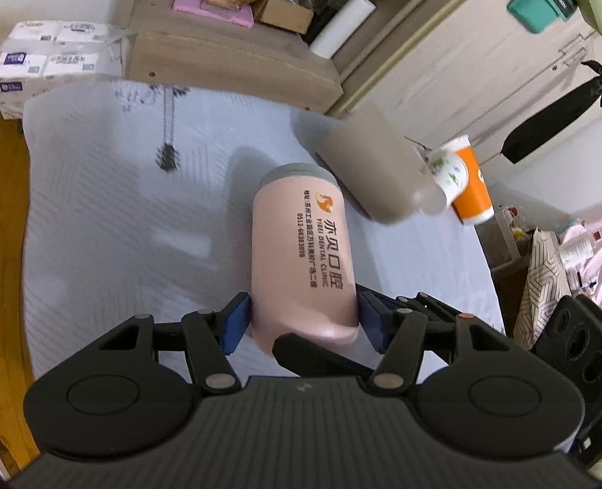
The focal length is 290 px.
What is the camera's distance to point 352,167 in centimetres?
24.4

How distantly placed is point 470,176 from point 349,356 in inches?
13.28

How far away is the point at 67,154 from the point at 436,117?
2.554 feet

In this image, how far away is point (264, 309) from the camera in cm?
14.0

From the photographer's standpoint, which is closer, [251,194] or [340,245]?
[340,245]

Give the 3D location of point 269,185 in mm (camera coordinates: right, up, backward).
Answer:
(-19, 36, -172)

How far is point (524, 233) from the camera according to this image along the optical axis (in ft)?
2.88

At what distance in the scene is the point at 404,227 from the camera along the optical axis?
0.32 m

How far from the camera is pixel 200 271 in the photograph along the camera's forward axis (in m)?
0.17

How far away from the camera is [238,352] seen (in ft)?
0.55

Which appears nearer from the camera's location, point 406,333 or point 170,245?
point 406,333

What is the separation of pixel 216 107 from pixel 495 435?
0.900 feet

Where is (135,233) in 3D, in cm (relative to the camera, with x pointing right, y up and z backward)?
(-10.4, 0.6, -15.8)

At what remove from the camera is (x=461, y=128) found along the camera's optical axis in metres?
0.70

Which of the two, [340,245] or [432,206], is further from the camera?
[432,206]

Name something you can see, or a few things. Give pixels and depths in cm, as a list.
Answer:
- toppled tan cup (383, 175): 23.5 cm
- blurred orange-and-white paper cup (476, 196): 38.3 cm
- pale quilted bed cover (106, 224): 14.9 cm

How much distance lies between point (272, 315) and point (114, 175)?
14.1 centimetres

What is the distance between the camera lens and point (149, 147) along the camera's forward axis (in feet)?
0.60
